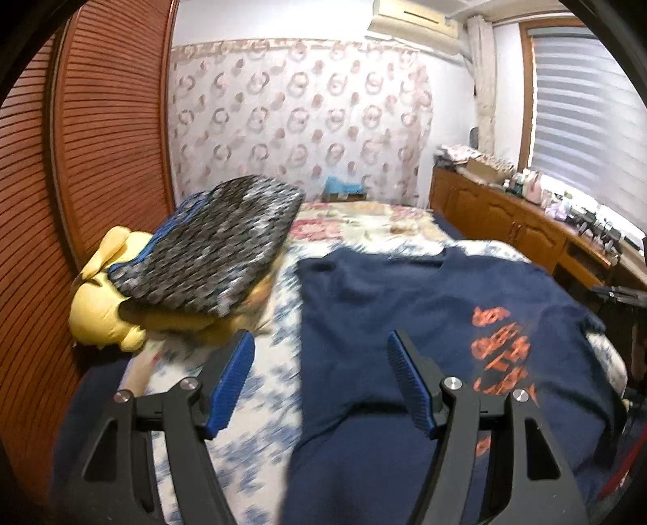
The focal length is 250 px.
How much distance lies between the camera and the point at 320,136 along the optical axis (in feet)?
6.16

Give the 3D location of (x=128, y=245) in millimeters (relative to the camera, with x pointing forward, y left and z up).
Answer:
(530, 537, 49)

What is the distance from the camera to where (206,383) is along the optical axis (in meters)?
0.07

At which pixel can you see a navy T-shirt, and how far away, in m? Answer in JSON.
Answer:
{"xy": [405, 307], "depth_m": 0.295}

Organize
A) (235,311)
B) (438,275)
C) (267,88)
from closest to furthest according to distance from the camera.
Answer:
(235,311)
(438,275)
(267,88)

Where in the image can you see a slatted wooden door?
(101, 141)

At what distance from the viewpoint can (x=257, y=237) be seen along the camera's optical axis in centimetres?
28.9

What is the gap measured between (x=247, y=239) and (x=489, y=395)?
0.27 meters

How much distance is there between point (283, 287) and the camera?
0.33 metres

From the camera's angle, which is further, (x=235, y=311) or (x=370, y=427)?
(x=235, y=311)

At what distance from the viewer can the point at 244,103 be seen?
5.349 ft

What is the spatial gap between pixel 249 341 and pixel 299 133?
6.728 ft

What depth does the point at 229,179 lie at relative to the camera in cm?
192.2

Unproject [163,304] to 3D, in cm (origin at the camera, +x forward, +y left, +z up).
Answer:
(19.2, 14.6, -3.8)

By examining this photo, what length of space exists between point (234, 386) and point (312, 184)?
210.5 cm

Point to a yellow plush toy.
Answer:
[97,307]

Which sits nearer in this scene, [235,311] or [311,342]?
[235,311]

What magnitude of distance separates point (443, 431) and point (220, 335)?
0.21 meters

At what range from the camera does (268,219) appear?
1.053 feet

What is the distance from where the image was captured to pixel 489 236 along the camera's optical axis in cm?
146.3
